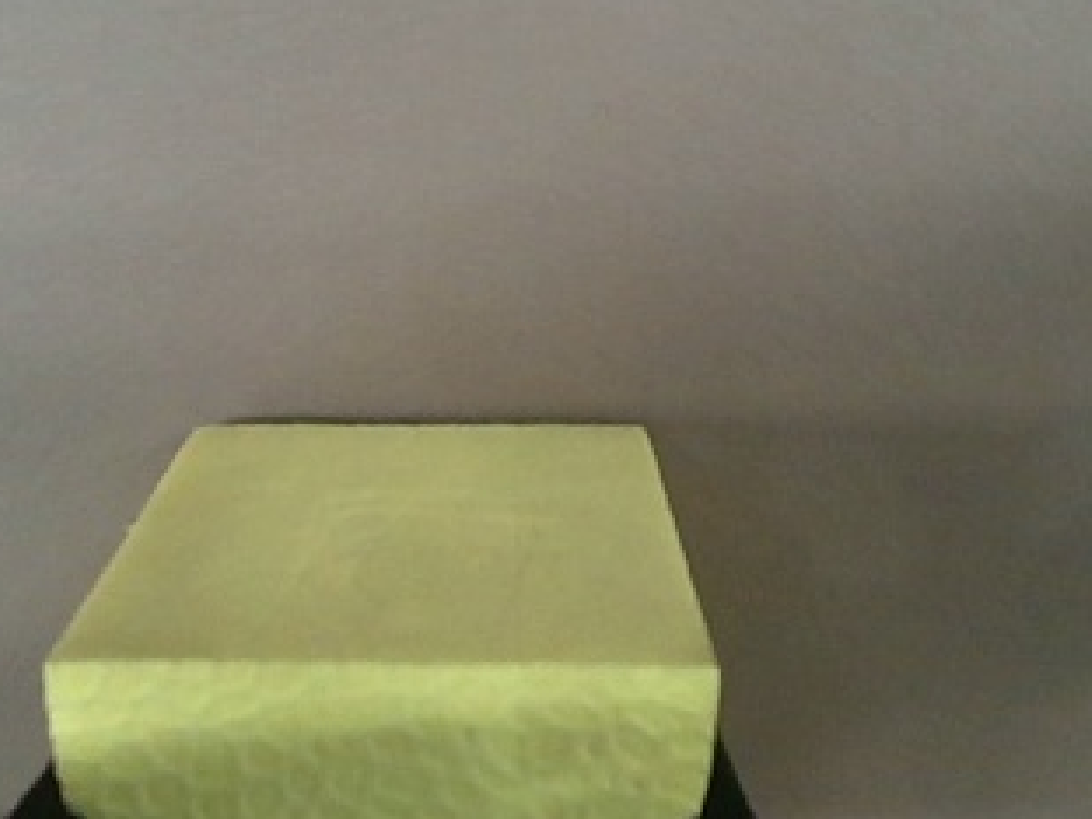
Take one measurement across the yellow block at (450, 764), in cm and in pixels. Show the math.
Real size: about 5.7 cm
Edge pixels: (57, 764), (705, 764)
Apparent size = 705 - 57 = 648 px
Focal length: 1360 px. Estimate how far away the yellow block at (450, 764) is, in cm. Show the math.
Distance = focal length * real size / apparent size = 1360 * 5.7 / 648 = 12.0 cm
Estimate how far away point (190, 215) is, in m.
0.172
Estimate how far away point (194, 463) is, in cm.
16.3
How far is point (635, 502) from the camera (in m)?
0.152
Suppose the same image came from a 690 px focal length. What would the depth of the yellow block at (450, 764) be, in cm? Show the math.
Distance = focal length * real size / apparent size = 690 * 5.7 / 648 = 6.1 cm
